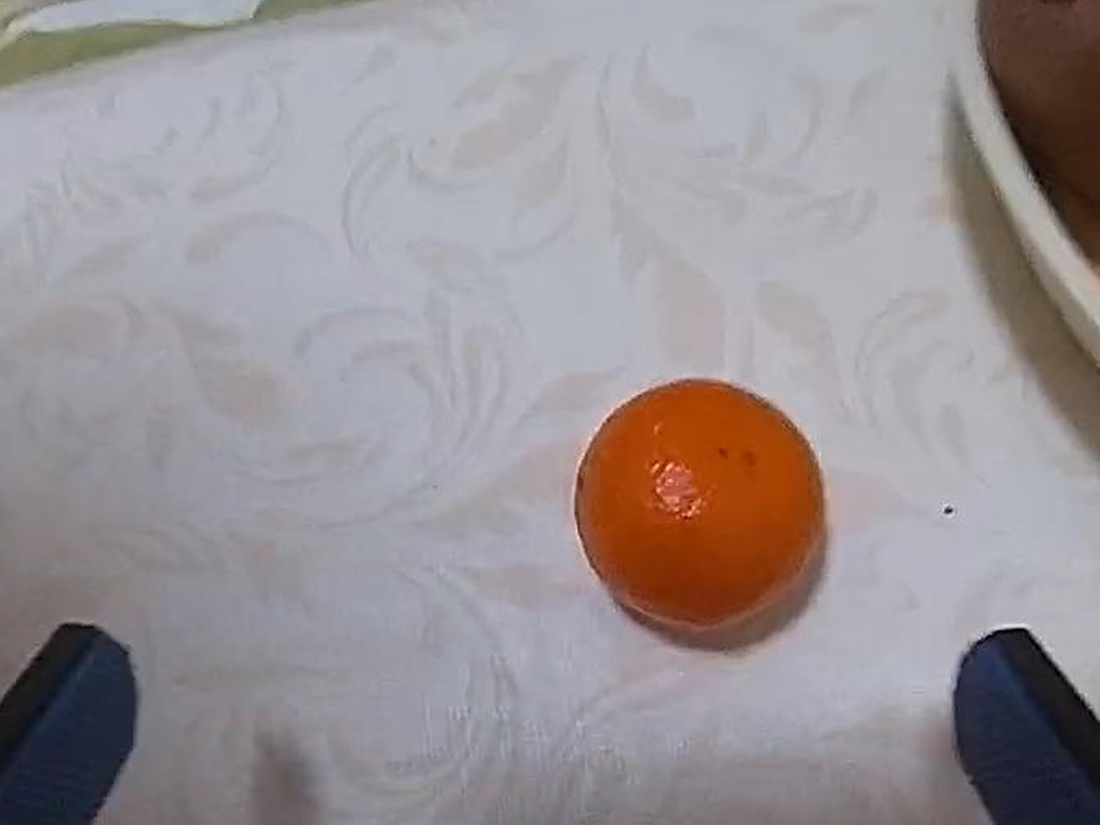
1. Would a gripper moving from the small orange @ 701,494 to the kiwi need to go rightward in the frame?
Yes.
2. Would a line sliding down from the top of the photo reach the small orange @ 701,494 before the kiwi?
No.
3. In a horizontally flipped, selfie-style version of this photo, is the bowl @ 1089,288 on the left or right?
Left.
4. Splitting the picture with one vertical line so the kiwi and the small orange @ 701,494 land on different sides, which side gets the kiwi: left or right?
Right.
5. Scanning the photo from top to bottom, do you reach the kiwi before the small orange @ 701,494?
Yes.
